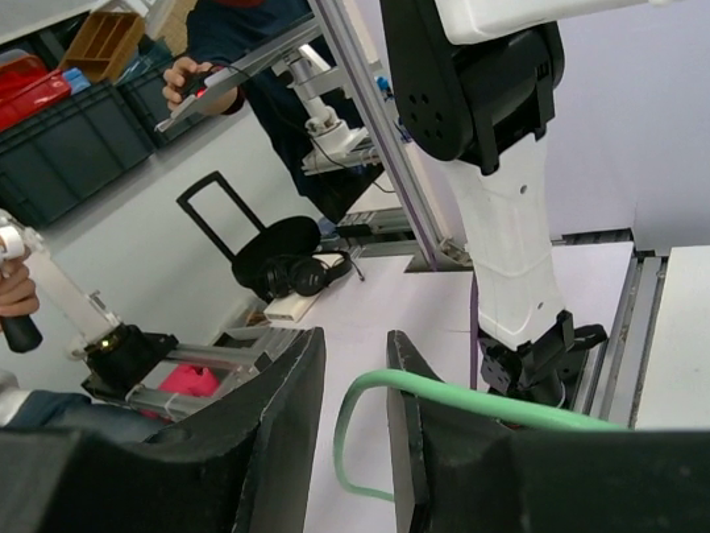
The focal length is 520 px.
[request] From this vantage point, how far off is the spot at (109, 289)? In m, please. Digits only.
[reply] 2.20
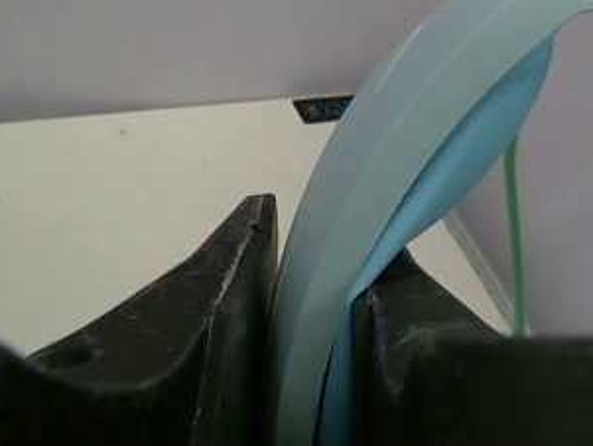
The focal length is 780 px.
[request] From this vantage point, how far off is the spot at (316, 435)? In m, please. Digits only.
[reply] 0.10
